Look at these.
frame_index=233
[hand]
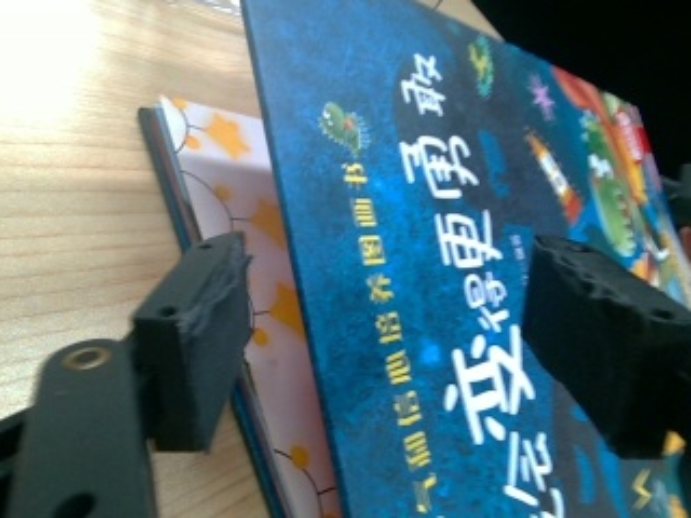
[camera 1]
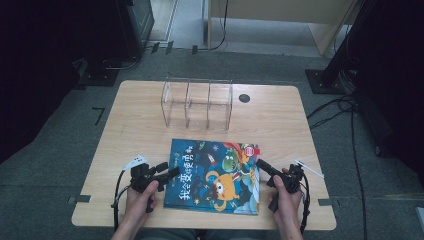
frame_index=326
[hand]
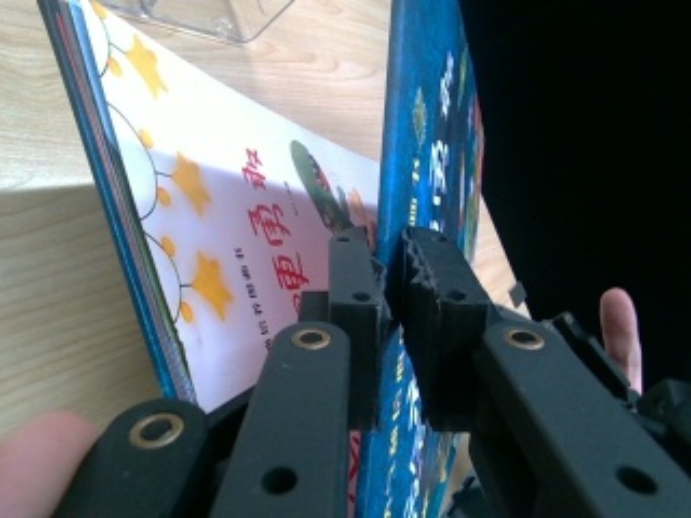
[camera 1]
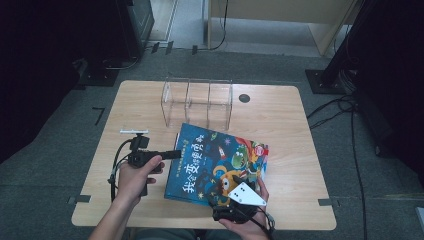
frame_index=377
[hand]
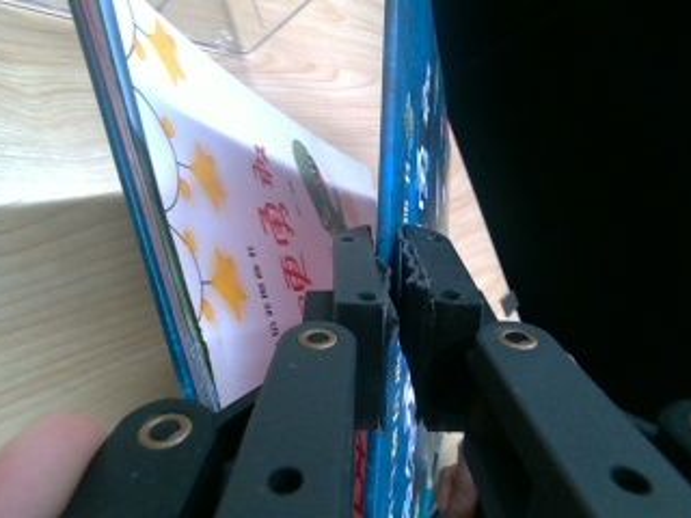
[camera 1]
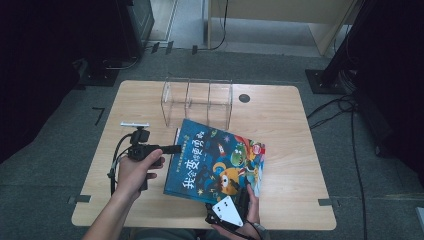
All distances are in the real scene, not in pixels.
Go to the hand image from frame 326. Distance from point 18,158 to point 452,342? 0.192 m.
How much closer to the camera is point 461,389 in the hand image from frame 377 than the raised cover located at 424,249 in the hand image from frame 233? 0.054 m.
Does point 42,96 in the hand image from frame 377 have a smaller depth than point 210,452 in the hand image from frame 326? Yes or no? No.
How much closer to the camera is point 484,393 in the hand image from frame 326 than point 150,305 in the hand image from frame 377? 0.148 m.
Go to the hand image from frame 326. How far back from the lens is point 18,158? 0.186 m.
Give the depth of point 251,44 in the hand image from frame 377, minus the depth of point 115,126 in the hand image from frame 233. 0.177 m.
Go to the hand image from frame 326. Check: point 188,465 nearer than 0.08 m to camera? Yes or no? Yes.
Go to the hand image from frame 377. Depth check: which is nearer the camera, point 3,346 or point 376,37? Point 3,346.
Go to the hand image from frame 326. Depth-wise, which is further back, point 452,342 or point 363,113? Point 363,113.
